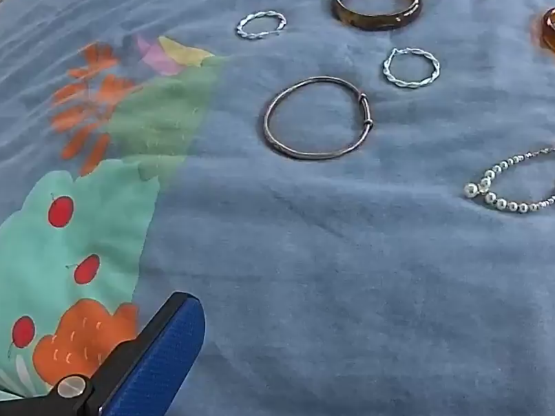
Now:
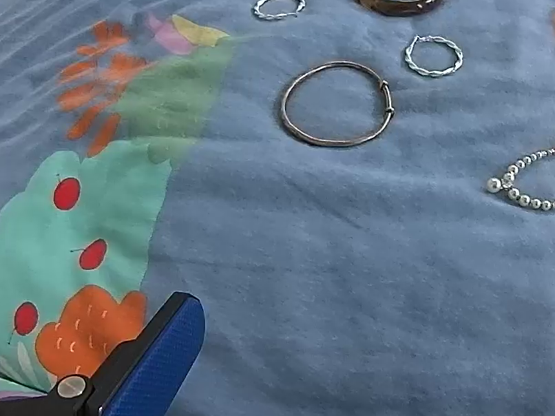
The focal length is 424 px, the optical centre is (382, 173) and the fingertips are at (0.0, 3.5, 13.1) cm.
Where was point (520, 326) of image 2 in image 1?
[501, 327]
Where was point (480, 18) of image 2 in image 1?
[458, 29]
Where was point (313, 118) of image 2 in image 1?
[296, 132]
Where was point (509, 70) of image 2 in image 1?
[486, 78]
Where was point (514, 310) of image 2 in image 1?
[494, 312]
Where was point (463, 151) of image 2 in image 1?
[441, 158]
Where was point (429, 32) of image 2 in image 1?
[407, 44]
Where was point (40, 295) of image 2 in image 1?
[37, 310]
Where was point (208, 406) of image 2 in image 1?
[201, 413]
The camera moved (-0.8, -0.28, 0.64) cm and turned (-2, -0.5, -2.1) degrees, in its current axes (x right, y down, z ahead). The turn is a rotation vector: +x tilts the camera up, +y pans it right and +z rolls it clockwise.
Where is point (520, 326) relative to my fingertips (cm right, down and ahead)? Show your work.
Match in image 1: (501, 327)
Lens distortion: too large to triangulate
Estimated depth ~ 17.2 cm
Right of the camera ~ 6.1 cm
Down from the camera ~ 6.7 cm
From the fingertips = (right, down, depth) - fingertips = (6.1, 6.7, 17.2) - (0.0, 3.5, 13.1) = (6.1, 3.2, 4.1) cm
Between the fingers? no
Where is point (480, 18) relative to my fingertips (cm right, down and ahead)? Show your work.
Match in image 1: (458, 29)
Lens distortion: too large to triangulate
Estimated depth ~ 29.6 cm
Right of the camera ~ 7.3 cm
Down from the camera ~ -11.6 cm
From the fingertips = (right, down, depth) - fingertips = (7.3, -11.6, 29.6) - (0.0, 3.5, 13.1) = (7.3, -15.1, 16.5) cm
Between the fingers? no
